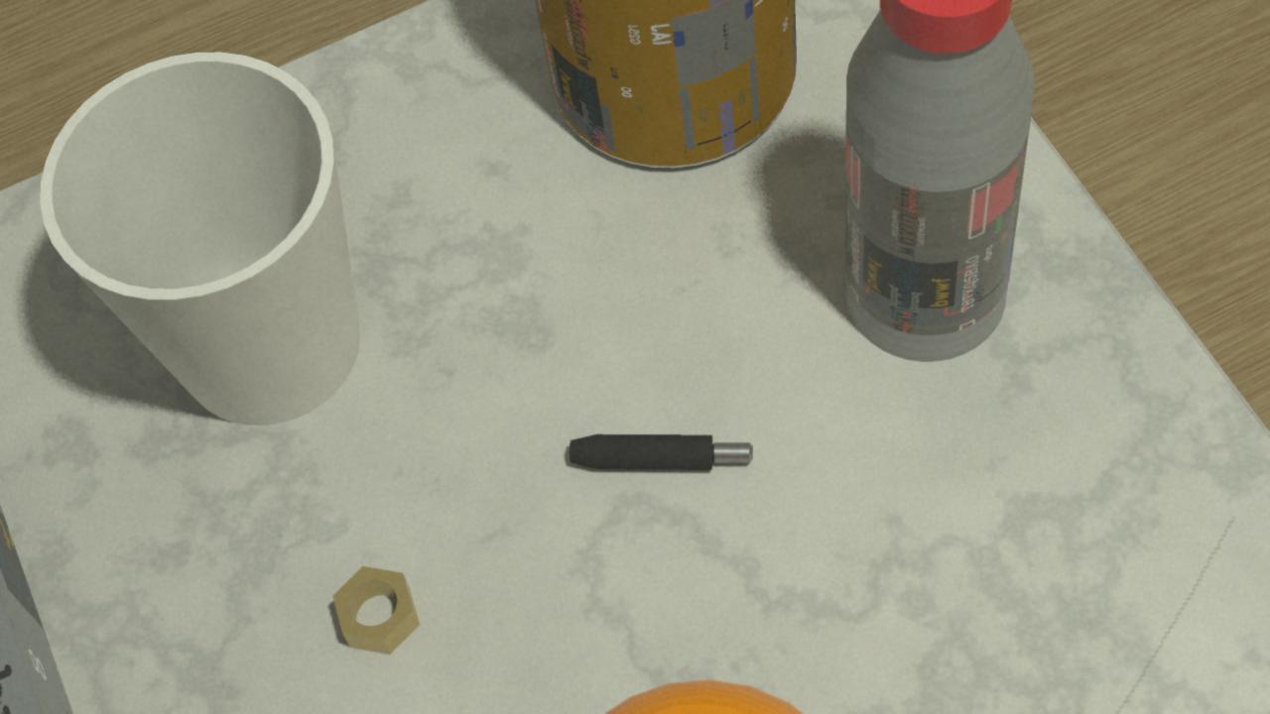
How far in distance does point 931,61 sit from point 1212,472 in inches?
6.02

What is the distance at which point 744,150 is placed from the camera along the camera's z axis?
2.038 ft

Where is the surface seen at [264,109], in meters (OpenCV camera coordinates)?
(-0.097, -0.065, 0.552)

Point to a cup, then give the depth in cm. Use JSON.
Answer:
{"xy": [205, 212], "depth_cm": 58.6}

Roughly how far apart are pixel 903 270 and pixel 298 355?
16.1cm

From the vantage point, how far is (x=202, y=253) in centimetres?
59.6

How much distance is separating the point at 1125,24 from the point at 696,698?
0.99 m

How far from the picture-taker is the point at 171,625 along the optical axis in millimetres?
562

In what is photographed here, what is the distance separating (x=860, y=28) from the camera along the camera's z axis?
639 millimetres

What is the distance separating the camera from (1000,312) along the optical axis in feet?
1.91

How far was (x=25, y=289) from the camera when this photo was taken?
0.62 metres

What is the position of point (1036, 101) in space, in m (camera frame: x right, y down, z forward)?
(0.257, -0.164, 1.348)

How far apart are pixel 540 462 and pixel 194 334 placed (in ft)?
0.34

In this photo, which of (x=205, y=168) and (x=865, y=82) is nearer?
(x=865, y=82)

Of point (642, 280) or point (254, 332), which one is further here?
point (642, 280)

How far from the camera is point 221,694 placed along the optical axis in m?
0.55

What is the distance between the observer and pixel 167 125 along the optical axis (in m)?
0.56
